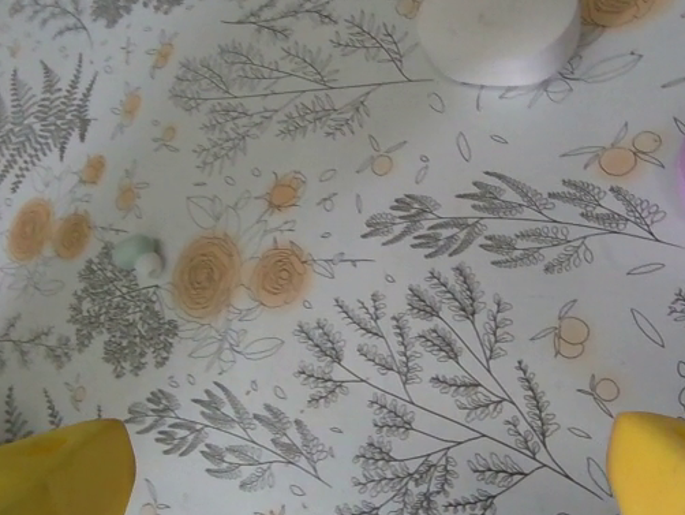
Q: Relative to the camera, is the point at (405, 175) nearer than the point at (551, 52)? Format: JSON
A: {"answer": false}
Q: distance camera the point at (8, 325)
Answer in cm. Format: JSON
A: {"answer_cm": 31.3}
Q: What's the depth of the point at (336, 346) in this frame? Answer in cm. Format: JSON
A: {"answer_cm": 21.1}
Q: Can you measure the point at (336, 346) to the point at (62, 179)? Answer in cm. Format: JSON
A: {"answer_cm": 21.8}
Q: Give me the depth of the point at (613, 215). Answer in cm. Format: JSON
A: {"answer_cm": 17.4}
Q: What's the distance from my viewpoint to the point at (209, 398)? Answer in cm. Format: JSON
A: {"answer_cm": 23.4}
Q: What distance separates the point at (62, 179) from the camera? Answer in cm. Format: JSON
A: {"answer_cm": 32.6}
